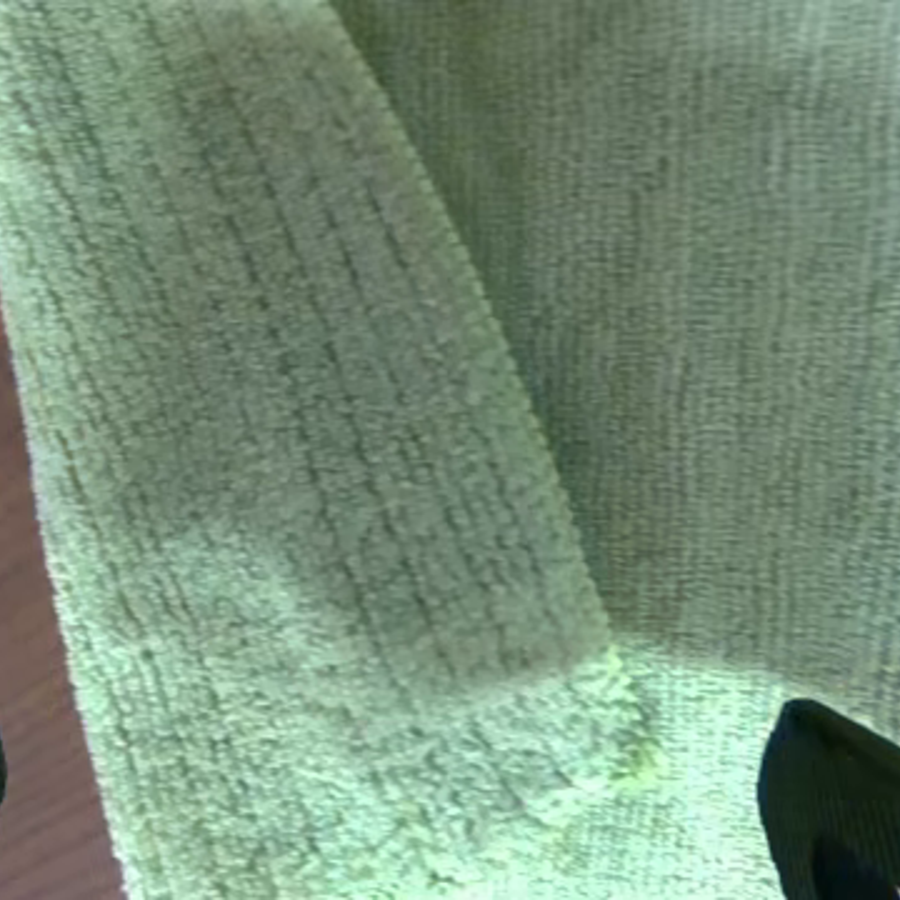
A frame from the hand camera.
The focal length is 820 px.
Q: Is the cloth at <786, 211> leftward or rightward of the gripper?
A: right
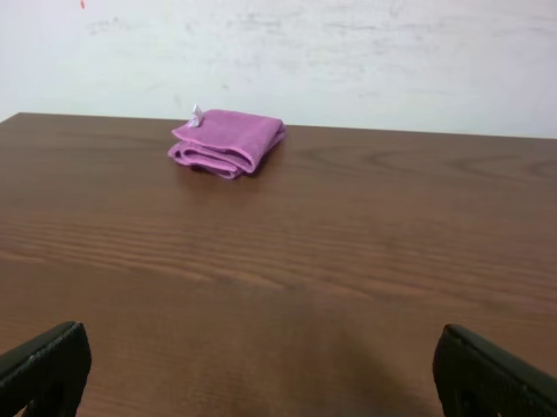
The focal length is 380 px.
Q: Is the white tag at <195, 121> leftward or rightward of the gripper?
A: left
